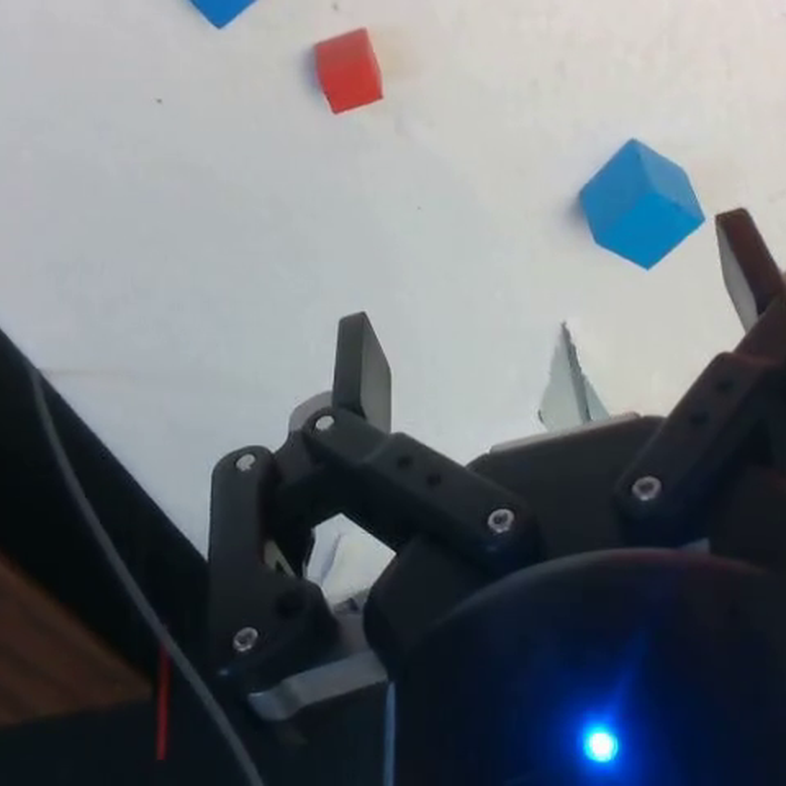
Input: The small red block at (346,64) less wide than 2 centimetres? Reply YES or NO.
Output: NO
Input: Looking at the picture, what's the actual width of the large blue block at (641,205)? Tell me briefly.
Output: The large blue block at (641,205): about 7.2 centimetres.
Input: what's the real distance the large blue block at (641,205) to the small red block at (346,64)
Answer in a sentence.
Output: My estimate is 19.5 centimetres.
